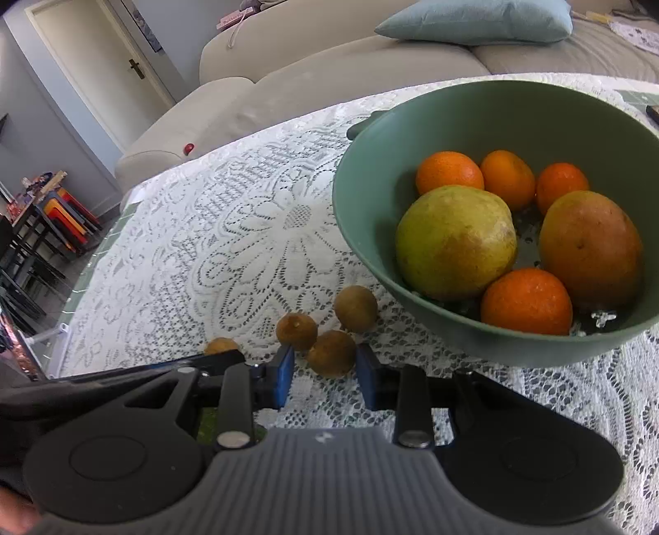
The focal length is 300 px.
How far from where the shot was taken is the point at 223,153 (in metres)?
0.511

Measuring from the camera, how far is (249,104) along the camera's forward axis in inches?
26.00

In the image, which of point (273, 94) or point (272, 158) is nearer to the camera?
point (272, 158)

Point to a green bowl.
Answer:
[371,231]

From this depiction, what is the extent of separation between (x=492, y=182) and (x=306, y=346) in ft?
0.524

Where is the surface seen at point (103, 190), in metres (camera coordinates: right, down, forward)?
(-1.786, -0.701, 1.964)

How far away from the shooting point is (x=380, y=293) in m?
0.200

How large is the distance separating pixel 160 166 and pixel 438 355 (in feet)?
2.770

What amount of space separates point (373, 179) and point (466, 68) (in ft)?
1.521

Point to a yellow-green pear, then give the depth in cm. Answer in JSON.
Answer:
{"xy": [455, 241], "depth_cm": 13.2}

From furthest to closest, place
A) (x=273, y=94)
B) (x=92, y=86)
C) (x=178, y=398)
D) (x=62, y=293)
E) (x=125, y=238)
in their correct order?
(x=62, y=293) > (x=92, y=86) > (x=273, y=94) > (x=125, y=238) > (x=178, y=398)

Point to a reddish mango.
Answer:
[591,247]

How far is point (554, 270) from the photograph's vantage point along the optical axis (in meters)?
0.121

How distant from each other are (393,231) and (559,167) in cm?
12.2

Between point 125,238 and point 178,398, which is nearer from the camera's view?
point 178,398

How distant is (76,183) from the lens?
6.195 ft

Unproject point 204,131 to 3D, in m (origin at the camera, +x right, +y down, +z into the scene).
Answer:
(-0.341, -0.413, 0.763)

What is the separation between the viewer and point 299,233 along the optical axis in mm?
267

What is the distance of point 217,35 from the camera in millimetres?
1065

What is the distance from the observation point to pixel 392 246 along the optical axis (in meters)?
0.175
